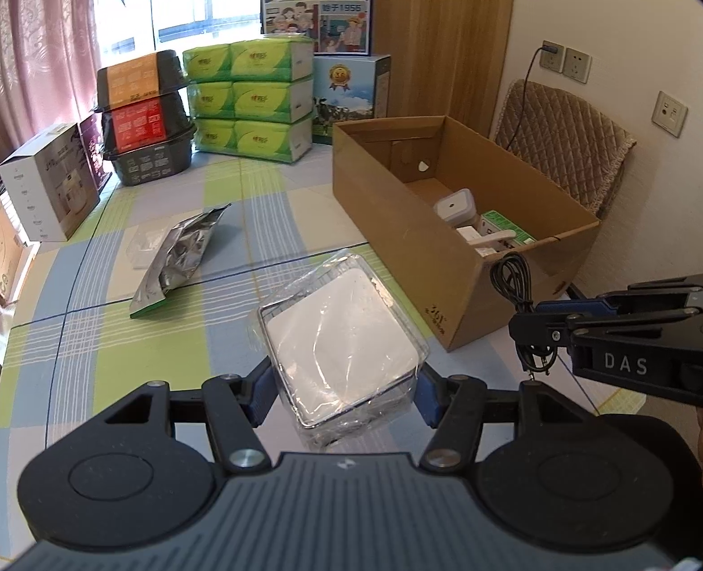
Subtracting the depth of the spot at <495, 322> from that of the spot at <415, 78> gives 42.5 centimetres.
In the depth comparison of the spot at <426, 212> and the spot at <315, 42>, the closer one is the spot at <426, 212>.
In this image, the depth of the spot at <188, 363> is roughly 31.9 centimetres.
